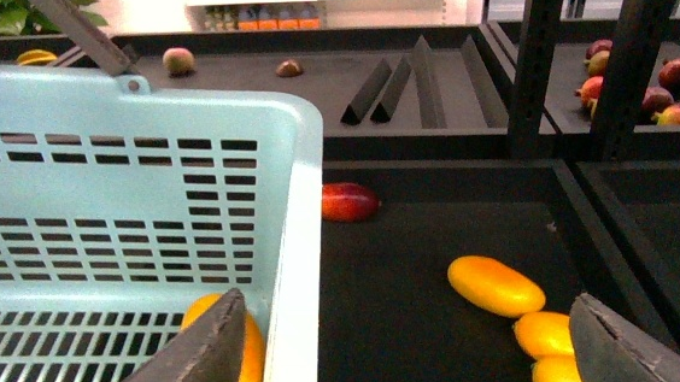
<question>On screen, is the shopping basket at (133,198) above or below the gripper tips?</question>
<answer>above</answer>
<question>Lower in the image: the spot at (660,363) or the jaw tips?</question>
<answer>the spot at (660,363)</answer>
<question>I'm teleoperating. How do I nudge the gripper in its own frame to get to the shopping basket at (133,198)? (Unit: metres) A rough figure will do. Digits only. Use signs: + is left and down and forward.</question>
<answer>+0.18, +0.11, +0.23</answer>
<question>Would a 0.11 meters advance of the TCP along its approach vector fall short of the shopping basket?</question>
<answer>yes</answer>
